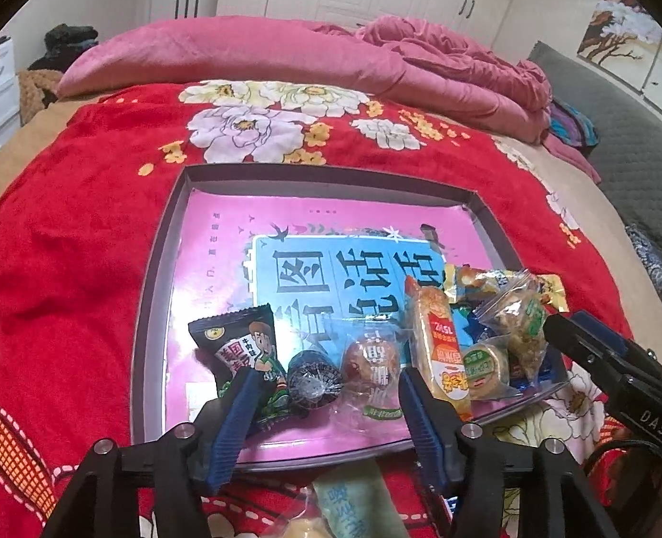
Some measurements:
<question>Give a pixel on a pale green sachet, and its distance along the optical axis in cm.</question>
<answer><361, 519>, 11.9 centimeters</answer>
<question>depth of the black peanut packet
Report lengths in cm. Use a full sentence.</question>
<answer>The depth at the black peanut packet is 14.4 centimeters.</answer>
<question>Find the tray and give the pixel.</question>
<answer><156, 304></answer>
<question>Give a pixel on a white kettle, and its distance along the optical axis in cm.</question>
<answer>I can't spot any white kettle.</answer>
<question>Give a pixel on the dark round snack, and its distance along the optical axis in cm.</question>
<answer><315, 384>, 13.4 centimeters</answer>
